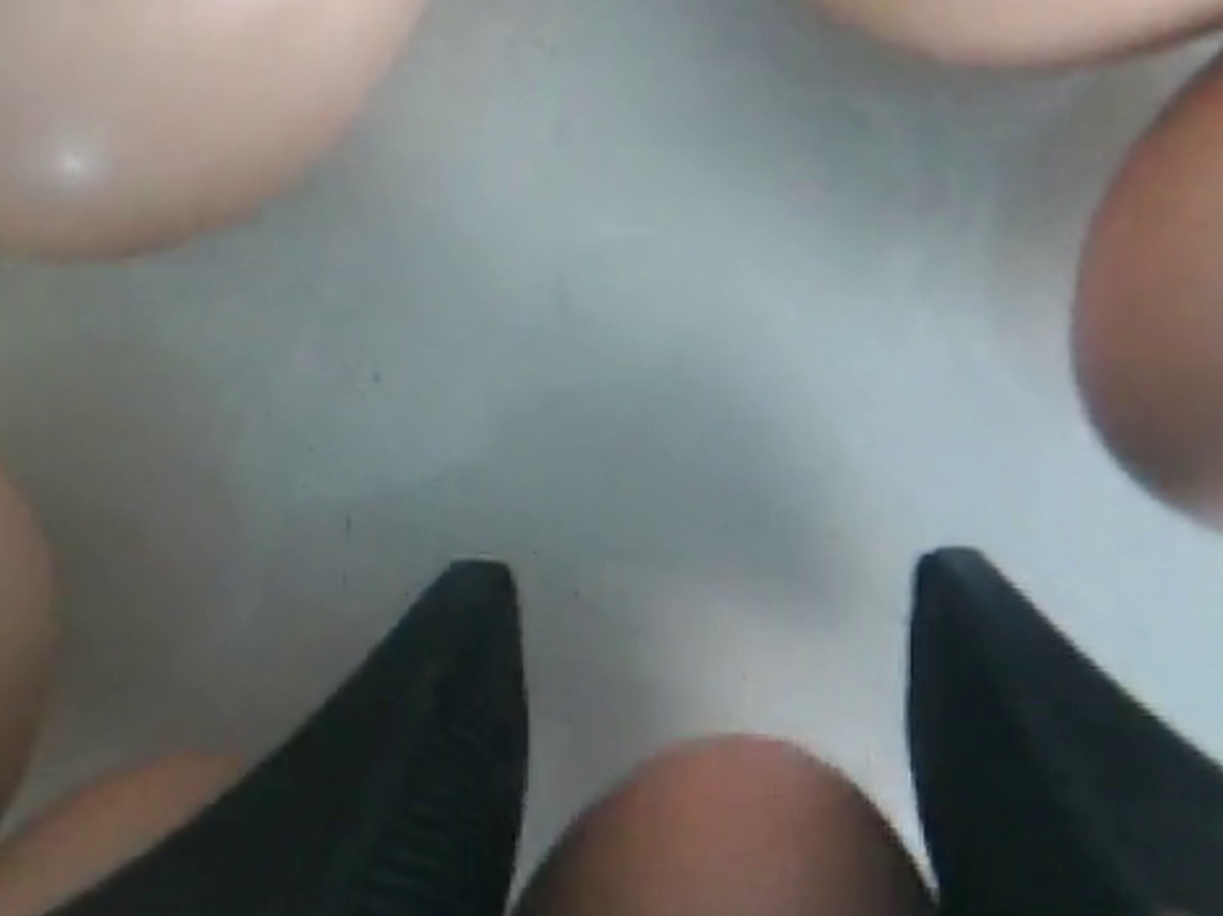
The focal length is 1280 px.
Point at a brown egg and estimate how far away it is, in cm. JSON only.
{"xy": [737, 854], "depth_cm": 8.8}
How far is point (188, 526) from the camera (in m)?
0.14
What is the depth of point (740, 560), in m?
0.13
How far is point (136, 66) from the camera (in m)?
0.09
